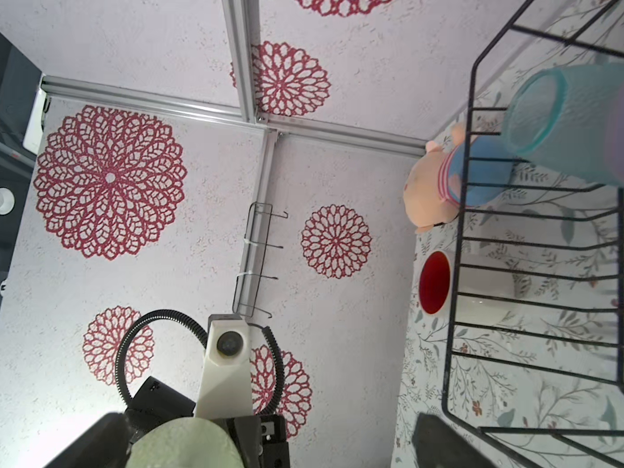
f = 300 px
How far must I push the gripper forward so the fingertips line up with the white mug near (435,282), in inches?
11.9
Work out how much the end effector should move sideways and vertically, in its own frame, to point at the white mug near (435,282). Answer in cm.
right 23.5 and down 12.9
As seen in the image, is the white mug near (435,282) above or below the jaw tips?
above
